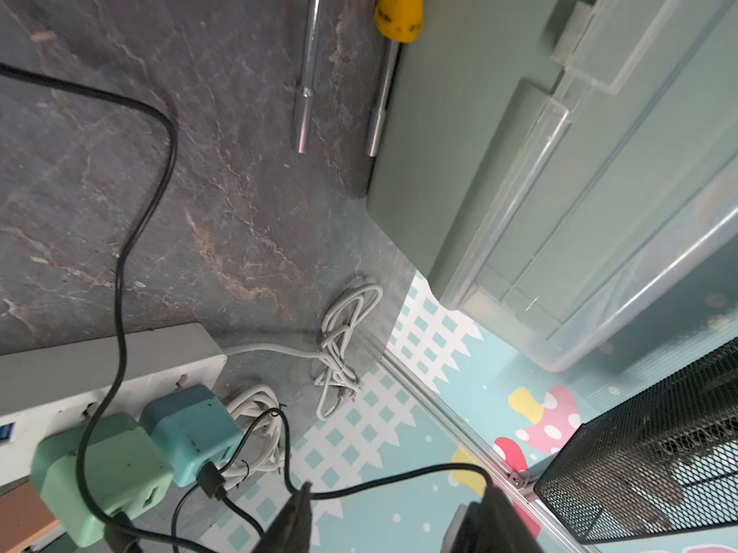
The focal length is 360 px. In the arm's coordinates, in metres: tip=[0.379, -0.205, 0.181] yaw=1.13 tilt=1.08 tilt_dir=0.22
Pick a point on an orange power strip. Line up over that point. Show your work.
Orange power strip: at (13, 533)
Where the gripper would land: (50, 162)
Offset right in the image: about -0.165 m
Offset up in the image: about -0.126 m
Image right, in the arm's axes = (cos(yaw), sin(yaw)) = (cos(1.13), sin(1.13)) = (0.427, 0.904)
Image up, in the arm's axes = (-sin(yaw), cos(yaw)) = (-0.904, 0.427)
Move = offset right * image right + offset up * image up = -0.165 * (0.427, 0.904) + (-0.126) * (-0.904, 0.427) = (0.043, -0.203) m
Target = tip + move = (0.379, -0.205) + (0.043, -0.203) = (0.422, -0.408) m
Distance to move = sqrt(0.043^2 + (-0.203)^2) = 0.208 m
Lined up to begin with (within 0.02 m)? 0.208 >= 0.02, so no
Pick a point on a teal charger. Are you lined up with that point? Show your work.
Teal charger: at (192, 428)
Where the gripper would land: (50, 162)
Offset right in the image: about -0.060 m (measured parallel to the ground, though from here the point appears right of the landing spot)
Offset up in the image: about -0.117 m
Image right, in the arm's axes = (cos(yaw), sin(yaw)) = (cos(1.13), sin(1.13)) = (0.427, 0.904)
Image up, in the arm's axes = (-sin(yaw), cos(yaw)) = (-0.904, 0.427)
Move = offset right * image right + offset up * image up = -0.060 * (0.427, 0.904) + (-0.117) * (-0.904, 0.427) = (0.080, -0.104) m
Target = tip + move = (0.379, -0.205) + (0.080, -0.104) = (0.459, -0.309) m
Distance to move = sqrt(0.080^2 + (-0.104)^2) = 0.131 m
Lined up (within 0.02 m)? 0.131 >= 0.02, so no
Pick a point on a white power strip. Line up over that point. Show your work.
White power strip: at (13, 399)
Where the gripper would land: (50, 162)
Offset right in the image: about -0.079 m
Offset up in the image: about -0.046 m
Image right, in the arm's axes = (cos(yaw), sin(yaw)) = (cos(1.13), sin(1.13)) = (0.427, 0.904)
Image up, in the arm's axes = (-sin(yaw), cos(yaw)) = (-0.904, 0.427)
Move = offset right * image right + offset up * image up = -0.079 * (0.427, 0.904) + (-0.046) * (-0.904, 0.427) = (0.008, -0.091) m
Target = tip + move = (0.379, -0.205) + (0.008, -0.091) = (0.387, -0.296) m
Distance to move = sqrt(0.008^2 + (-0.091)^2) = 0.091 m
Lined up to begin with (within 0.02 m)? 0.091 >= 0.02, so no
